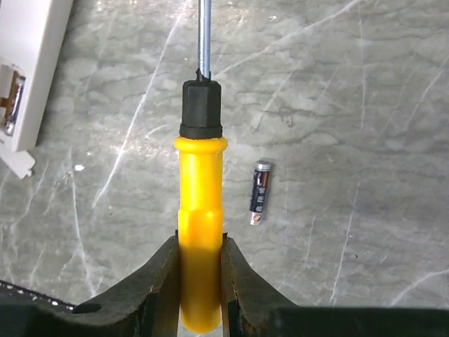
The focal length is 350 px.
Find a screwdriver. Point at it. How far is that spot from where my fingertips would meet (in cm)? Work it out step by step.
Where the fingertips would meet: pixel (201, 244), depth ≈ 14.9 cm
Screwdriver: pixel (200, 144), depth ≈ 11.4 cm
Forward = object depth − fingertip depth = 11.4 − 14.9 = -3.5 cm
Right of the fingertips ≈ 0.1 cm
Down from the fingertips ≈ -3.7 cm
Total distance = √(forward² + right² + down²) = √((-3.5)² + 0.1² + (-3.7)²) = 5.1 cm
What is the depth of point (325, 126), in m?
0.206
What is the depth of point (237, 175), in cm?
23.1
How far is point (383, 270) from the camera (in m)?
0.226
